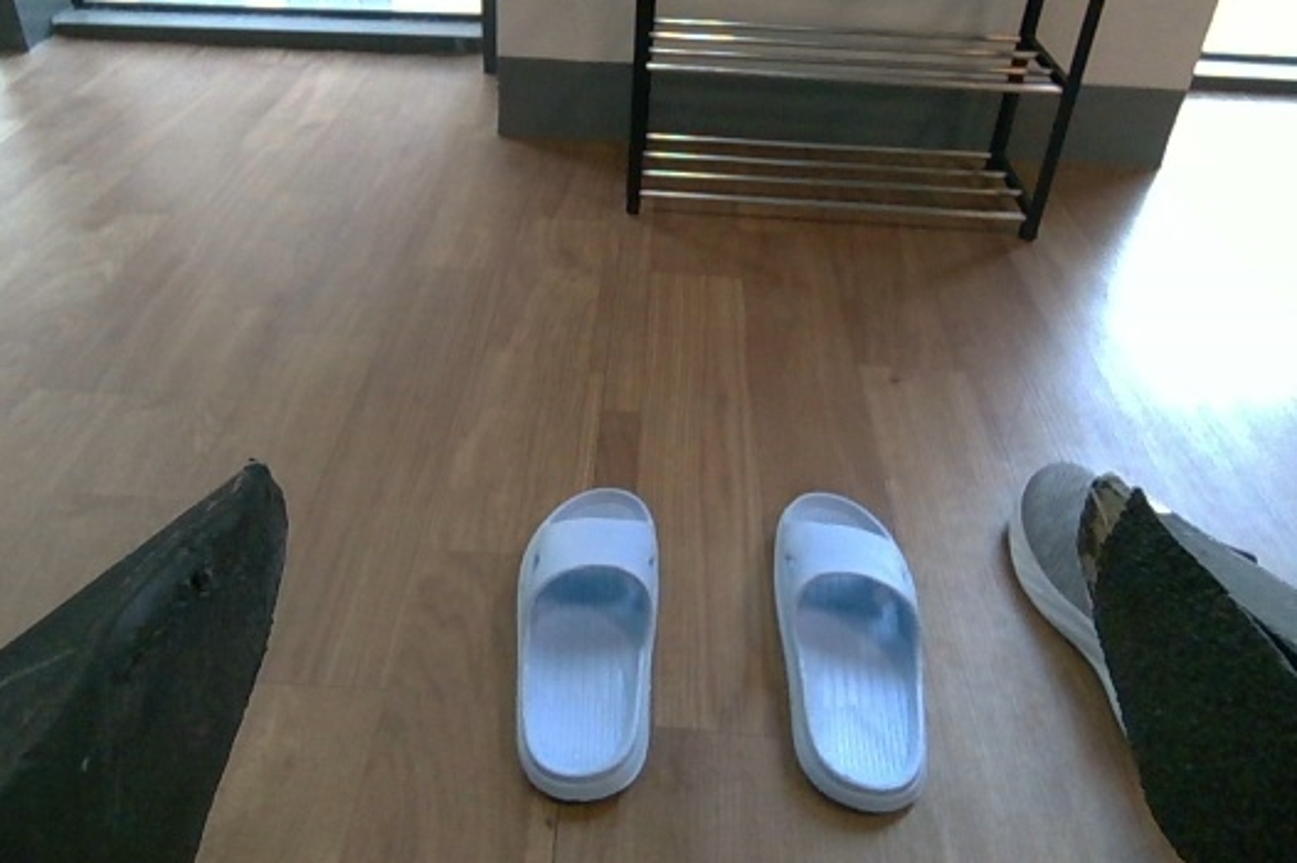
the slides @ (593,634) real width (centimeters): 9
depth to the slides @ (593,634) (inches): 26
